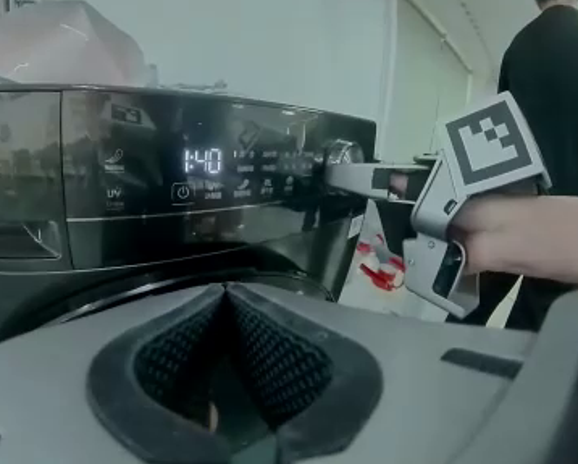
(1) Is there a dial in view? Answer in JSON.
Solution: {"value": true}
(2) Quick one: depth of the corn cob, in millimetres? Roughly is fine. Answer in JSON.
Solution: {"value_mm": null}
